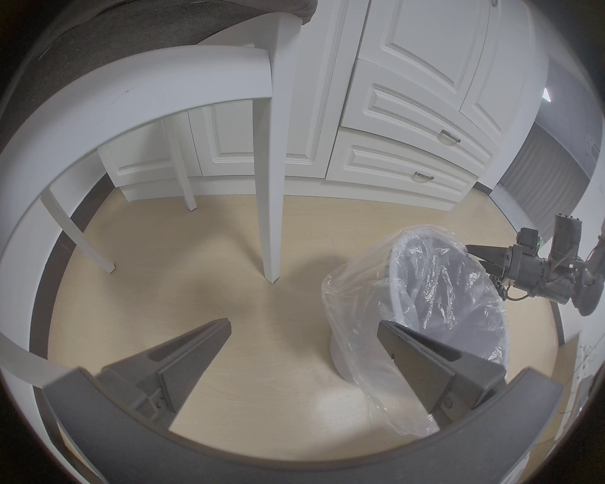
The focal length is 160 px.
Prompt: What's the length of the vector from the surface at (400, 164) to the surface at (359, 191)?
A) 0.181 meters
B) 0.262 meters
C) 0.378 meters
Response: A

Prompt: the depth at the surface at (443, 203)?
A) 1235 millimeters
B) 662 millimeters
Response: B

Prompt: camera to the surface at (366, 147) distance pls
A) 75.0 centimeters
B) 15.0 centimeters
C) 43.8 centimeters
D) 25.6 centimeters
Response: C

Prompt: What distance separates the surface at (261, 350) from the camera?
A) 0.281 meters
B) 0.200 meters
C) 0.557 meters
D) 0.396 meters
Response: A

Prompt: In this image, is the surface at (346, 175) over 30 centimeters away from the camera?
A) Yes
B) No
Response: A

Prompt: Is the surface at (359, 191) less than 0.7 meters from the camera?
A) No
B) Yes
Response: B

